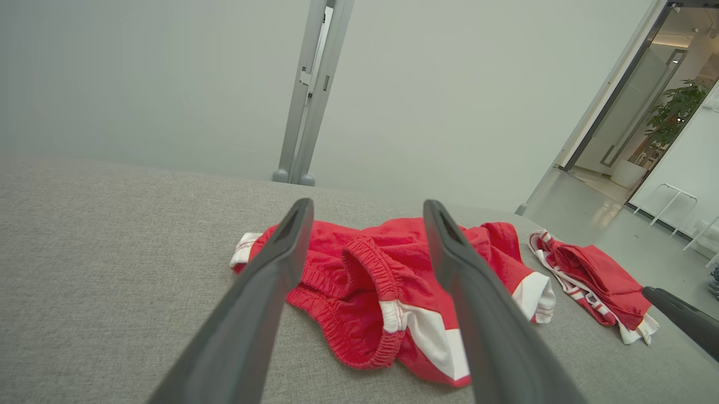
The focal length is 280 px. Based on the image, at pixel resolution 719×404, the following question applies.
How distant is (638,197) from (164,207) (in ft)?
15.243

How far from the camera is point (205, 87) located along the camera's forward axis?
0.577 m

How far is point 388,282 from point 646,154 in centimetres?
532.1

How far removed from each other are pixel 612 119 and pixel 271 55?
490.7cm

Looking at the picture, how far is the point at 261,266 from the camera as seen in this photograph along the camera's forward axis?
7.2 centimetres

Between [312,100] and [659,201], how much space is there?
4.265m

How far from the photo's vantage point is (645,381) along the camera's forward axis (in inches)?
11.30

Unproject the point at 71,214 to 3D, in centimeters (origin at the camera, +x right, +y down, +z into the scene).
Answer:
(-26.1, 1.9, 23.5)

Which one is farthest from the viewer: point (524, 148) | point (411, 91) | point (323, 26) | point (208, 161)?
point (524, 148)

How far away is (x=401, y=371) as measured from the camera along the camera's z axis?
0.681 ft

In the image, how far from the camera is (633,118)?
3741mm

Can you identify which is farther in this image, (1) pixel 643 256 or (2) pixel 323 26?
(1) pixel 643 256

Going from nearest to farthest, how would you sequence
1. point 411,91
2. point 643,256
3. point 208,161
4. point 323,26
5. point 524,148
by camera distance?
point 323,26 → point 208,161 → point 411,91 → point 524,148 → point 643,256

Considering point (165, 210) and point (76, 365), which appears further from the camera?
point (165, 210)

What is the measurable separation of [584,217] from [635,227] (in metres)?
0.813

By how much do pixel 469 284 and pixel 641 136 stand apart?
546.5 centimetres

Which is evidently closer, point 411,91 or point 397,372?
point 397,372

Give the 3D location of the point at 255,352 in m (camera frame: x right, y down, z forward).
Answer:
(-0.023, 0.035, 0.060)

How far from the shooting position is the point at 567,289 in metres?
0.387

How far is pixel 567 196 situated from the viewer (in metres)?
2.906

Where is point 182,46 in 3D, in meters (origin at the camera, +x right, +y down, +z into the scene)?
(-0.350, -0.291, 0.526)

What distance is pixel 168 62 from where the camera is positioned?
533 millimetres

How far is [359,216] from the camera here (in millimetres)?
385
